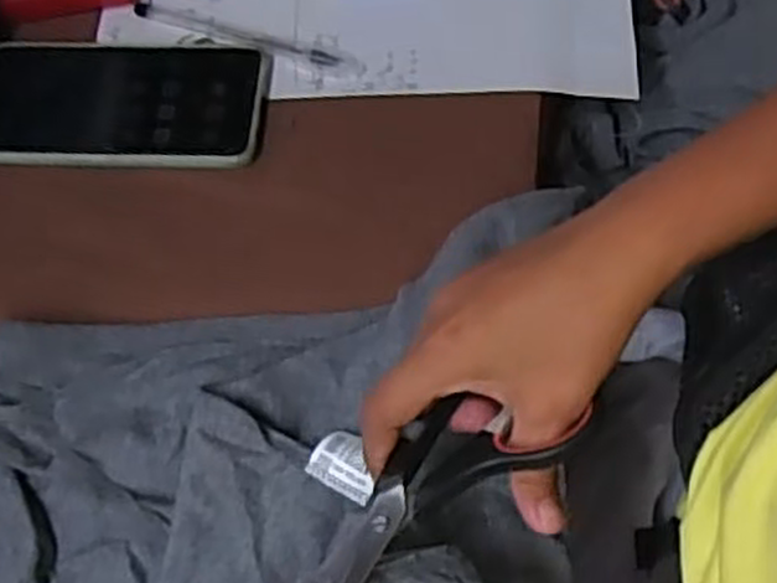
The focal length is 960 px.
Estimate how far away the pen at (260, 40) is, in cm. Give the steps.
Opposite edges: (134, 4), (358, 67)
True size parallel to the image plane: about 13.6 cm
Apparent size = sqrt((358 - 134)^2 + (67 - 4)^2) = 233 px
Distance = focal length * true size / apparent size = 960 * 13.6 / 233 = 56.0 cm
